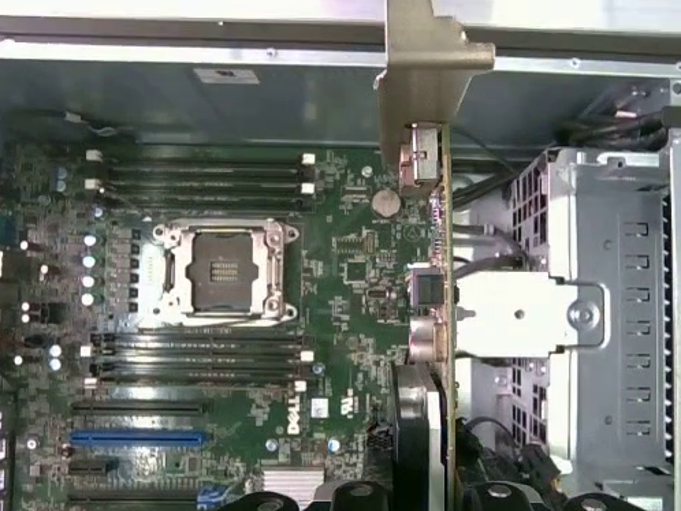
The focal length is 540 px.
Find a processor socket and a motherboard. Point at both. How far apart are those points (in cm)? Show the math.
Processor socket: pixel (223, 265), depth ≈ 37.8 cm
Motherboard: pixel (204, 336), depth ≈ 37.5 cm
Gap across the image ≈ 5.1 cm
Depth gap = 37.8 - 37.5 = 0.3 cm
Distance = √(gap across the image² + depth gap²) = √(5.1² + 0.3²) = 5.1 cm
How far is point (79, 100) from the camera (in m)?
0.302
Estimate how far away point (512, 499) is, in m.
0.103
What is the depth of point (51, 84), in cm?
27.2
